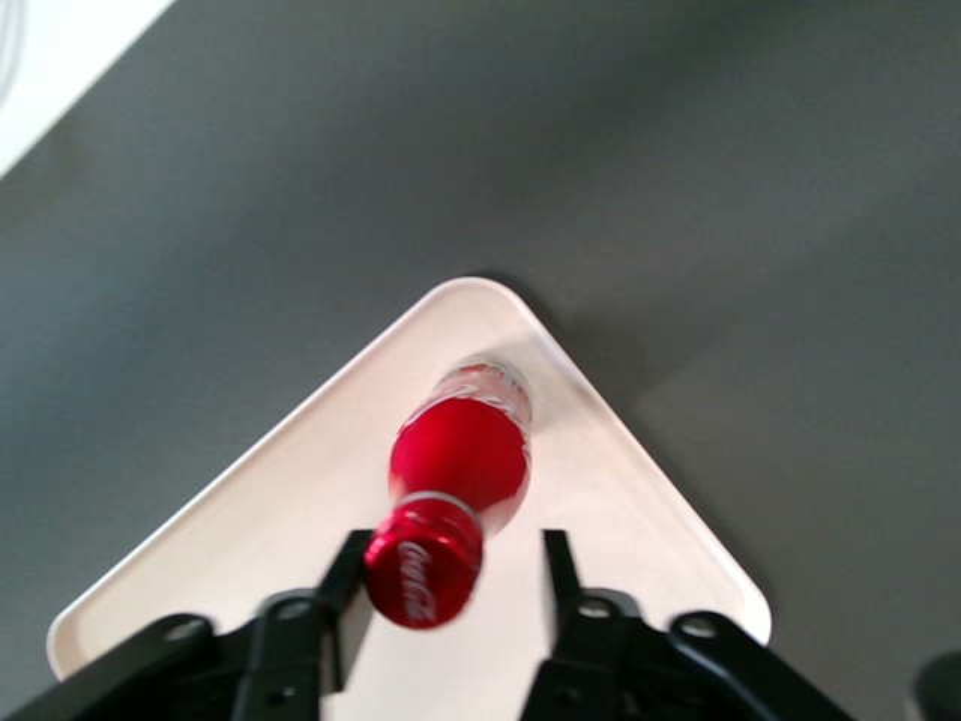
[request] Is it a move to the right to line the TCP up with the tray at (x=631, y=497)?
[reply] yes
[request] Is the tray at (x=631, y=497) beyond where the jaws end up after a 3 inches advance along their pointing direction?
[reply] yes
[request] Compute the x-y correction (tool frame, no approach) needed to point the gripper at the bottle at (x=461, y=452). Round it.
[reply] 0 inches right, 1 inch up
[request] how much further forward from the fingertips to the bottle at (x=461, y=452)
Round it.
[reply] 1 inch
